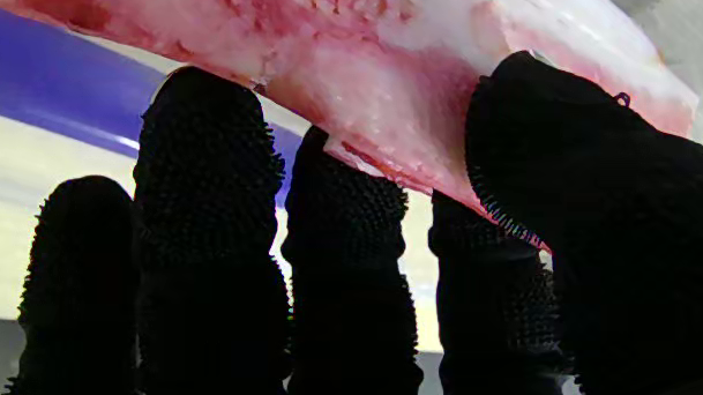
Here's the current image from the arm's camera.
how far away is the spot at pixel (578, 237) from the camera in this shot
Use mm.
75 millimeters

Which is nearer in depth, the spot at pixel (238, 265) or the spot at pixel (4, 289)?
The spot at pixel (238, 265)

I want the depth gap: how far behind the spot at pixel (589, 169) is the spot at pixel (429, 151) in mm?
34 millimeters

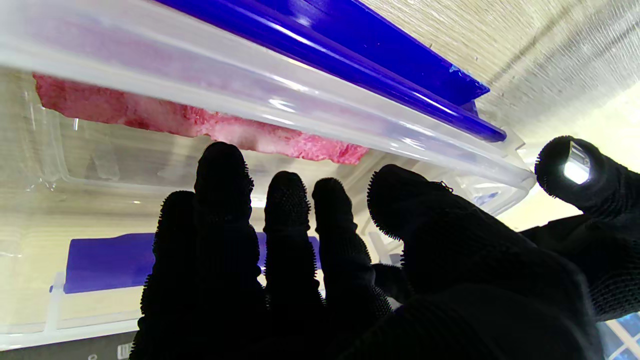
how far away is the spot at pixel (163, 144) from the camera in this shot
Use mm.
129 millimeters

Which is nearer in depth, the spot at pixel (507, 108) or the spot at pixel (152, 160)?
The spot at pixel (152, 160)

